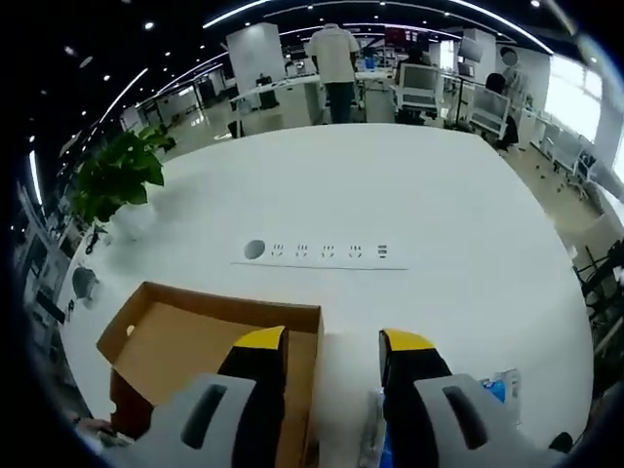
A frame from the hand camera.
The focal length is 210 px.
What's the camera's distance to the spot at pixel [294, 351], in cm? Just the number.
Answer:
20.0
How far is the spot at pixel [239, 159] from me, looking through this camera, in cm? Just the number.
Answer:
59.9
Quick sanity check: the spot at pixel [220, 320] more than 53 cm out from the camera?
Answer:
nope
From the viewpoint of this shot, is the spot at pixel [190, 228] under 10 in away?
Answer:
nope
